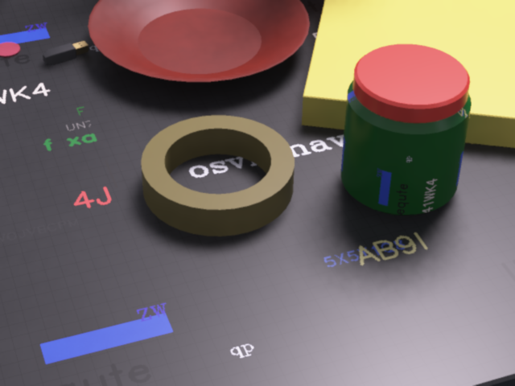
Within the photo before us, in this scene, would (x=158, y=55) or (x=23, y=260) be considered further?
(x=158, y=55)

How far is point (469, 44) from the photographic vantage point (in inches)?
35.32

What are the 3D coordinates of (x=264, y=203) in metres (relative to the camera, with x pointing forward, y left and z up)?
(0.750, -0.005, -0.007)

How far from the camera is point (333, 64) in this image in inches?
34.28

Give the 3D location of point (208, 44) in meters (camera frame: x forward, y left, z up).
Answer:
(0.936, 0.042, 0.126)

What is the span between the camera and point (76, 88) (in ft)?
2.916

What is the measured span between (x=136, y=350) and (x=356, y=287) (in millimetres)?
150

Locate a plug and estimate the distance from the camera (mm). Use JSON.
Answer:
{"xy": [64, 52], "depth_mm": 913}

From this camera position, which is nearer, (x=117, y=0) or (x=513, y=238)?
(x=513, y=238)

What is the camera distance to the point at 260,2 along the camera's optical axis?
0.974 metres

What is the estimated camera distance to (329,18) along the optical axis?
926 mm

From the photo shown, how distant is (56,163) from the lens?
2.668 ft

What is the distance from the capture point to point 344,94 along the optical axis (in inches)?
33.03

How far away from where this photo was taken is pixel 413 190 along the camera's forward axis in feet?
2.468

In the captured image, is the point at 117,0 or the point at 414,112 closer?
the point at 414,112

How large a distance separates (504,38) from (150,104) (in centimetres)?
29.5

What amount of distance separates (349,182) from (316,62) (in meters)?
0.137

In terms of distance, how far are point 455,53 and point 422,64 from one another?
14.7cm
